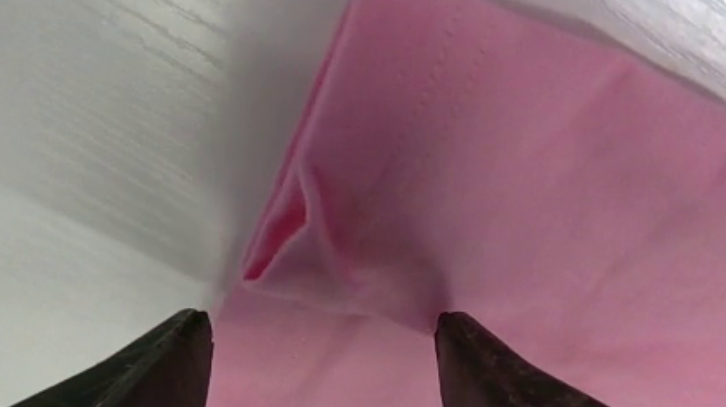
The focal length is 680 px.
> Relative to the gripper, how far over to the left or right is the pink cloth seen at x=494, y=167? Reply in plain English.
The arm's lateral step to align the jaws with the pink cloth seen at x=494, y=167 is 3.4 cm right.
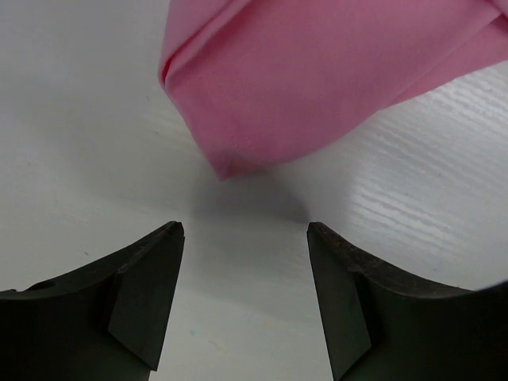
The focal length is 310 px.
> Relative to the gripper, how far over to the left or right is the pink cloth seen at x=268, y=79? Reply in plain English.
The arm's lateral step to align the jaws with the pink cloth seen at x=268, y=79 is 1.1 cm right.
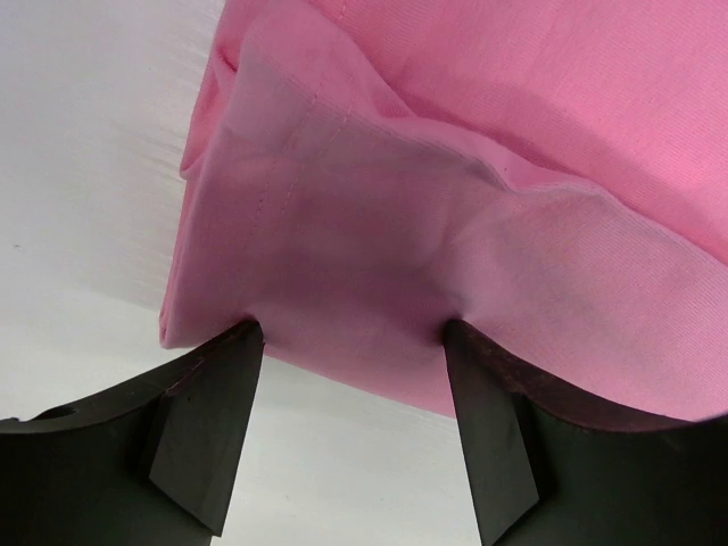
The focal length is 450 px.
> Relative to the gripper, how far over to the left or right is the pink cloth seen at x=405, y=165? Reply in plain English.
The arm's lateral step to align the jaws with the pink cloth seen at x=405, y=165 is 1.6 cm right.
